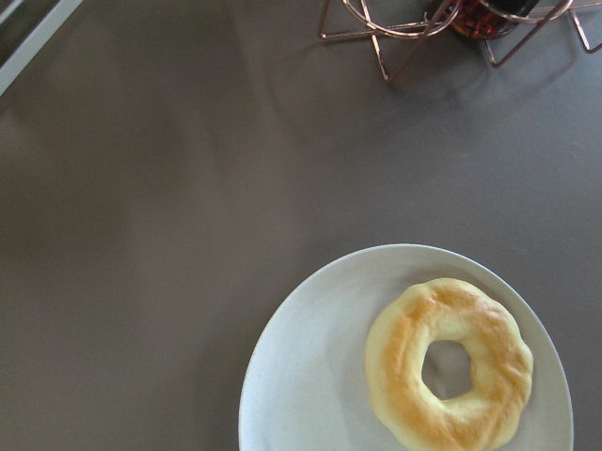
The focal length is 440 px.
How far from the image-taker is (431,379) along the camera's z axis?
27.4cm

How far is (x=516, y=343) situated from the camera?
0.263 m

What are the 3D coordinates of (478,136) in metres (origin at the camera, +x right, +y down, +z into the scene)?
(0.132, -0.068, 0.326)

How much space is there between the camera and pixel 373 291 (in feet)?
0.935

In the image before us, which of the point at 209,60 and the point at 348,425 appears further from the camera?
the point at 209,60

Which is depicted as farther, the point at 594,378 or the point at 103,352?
the point at 594,378

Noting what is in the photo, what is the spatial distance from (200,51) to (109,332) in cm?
19.7

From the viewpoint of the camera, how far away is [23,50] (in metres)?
0.282

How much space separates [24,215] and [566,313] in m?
0.365

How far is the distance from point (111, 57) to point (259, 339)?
0.213 m

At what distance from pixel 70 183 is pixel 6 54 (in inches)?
3.71

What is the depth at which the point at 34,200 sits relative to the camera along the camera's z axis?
0.269 meters

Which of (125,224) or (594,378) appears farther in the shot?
(594,378)

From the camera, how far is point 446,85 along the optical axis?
332mm

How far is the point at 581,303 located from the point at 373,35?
0.248 metres

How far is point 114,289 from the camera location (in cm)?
26.5

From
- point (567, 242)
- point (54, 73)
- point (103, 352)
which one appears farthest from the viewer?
point (567, 242)

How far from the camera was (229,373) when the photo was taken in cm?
26.6

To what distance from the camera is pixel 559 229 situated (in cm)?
32.0

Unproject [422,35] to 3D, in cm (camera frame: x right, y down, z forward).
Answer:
(8.4, -13.4, 30.3)

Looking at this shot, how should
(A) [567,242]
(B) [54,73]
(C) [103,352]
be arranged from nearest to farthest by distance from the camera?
(C) [103,352] → (B) [54,73] → (A) [567,242]

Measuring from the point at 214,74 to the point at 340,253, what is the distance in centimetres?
15.2

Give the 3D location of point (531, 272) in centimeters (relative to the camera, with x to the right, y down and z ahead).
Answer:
(16.4, 3.1, 31.0)
